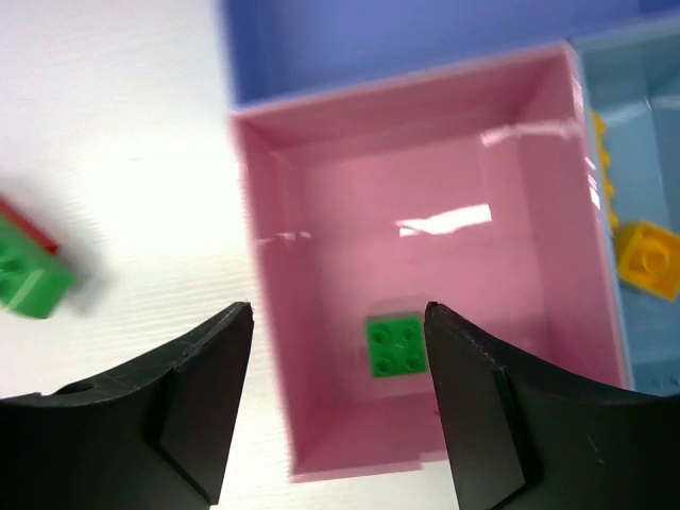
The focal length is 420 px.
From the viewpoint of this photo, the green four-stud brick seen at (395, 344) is 23.9 cm away.
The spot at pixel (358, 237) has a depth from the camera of 24.8 cm.
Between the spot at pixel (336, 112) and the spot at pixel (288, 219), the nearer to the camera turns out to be the spot at pixel (336, 112).
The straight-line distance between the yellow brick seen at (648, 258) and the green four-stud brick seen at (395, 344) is 13.9 cm.
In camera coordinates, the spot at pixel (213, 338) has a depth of 10.8 cm.
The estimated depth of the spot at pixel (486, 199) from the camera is 24.1 cm.
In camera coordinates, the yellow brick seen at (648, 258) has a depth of 21.4 cm.
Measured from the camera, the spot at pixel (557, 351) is 23.3 cm away.
